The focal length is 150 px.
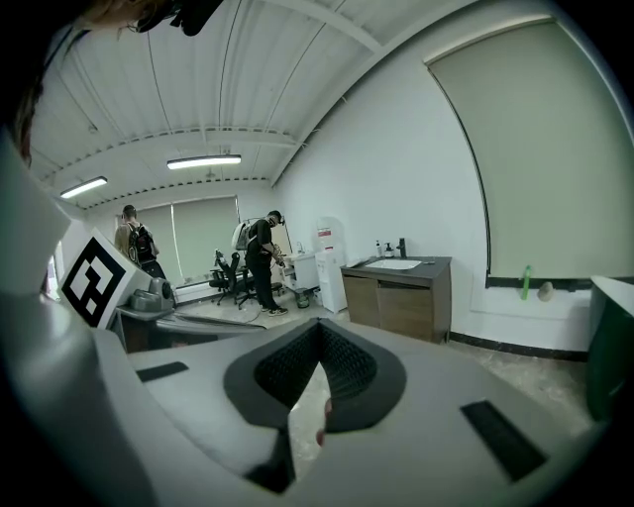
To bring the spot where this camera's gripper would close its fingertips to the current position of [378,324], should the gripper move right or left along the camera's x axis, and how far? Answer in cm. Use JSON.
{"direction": "right", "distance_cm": 48.9}

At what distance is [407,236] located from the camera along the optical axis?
49.33 inches

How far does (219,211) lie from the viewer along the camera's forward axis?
3.53 m

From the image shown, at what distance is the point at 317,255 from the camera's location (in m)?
2.16

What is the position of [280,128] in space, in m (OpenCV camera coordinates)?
(-0.646, -2.011, 2.062)

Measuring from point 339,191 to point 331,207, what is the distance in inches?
11.01

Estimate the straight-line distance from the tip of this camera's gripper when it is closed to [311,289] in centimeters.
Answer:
259.1

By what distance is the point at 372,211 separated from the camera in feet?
5.04

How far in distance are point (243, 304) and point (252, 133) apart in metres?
3.14

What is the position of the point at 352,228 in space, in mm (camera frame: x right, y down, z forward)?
(414, -254, 1853)

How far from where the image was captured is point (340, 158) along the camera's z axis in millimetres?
1773

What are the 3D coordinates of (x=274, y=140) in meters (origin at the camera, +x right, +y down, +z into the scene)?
(-0.756, -1.837, 2.155)

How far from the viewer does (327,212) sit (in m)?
2.24

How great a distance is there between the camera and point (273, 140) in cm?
214.6

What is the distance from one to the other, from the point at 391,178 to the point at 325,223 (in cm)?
103.8

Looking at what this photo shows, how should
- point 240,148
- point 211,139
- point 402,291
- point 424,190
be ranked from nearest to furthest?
point 402,291 → point 424,190 → point 211,139 → point 240,148

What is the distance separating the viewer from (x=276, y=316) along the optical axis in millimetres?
2136

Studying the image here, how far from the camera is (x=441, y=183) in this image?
35.92 inches

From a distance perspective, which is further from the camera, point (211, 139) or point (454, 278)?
point (211, 139)

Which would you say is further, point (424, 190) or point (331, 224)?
point (331, 224)

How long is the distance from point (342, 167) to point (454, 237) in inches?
58.69

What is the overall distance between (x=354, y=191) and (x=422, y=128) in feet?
3.21

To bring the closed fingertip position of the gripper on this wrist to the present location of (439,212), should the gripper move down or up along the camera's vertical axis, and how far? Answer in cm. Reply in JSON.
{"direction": "up", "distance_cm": 33.6}

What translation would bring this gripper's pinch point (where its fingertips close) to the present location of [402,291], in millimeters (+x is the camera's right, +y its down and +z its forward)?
(538, 224, 754)

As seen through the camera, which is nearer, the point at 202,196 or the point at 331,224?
the point at 331,224

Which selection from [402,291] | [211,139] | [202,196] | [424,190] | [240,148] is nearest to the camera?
[402,291]

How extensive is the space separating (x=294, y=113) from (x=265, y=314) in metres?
3.18
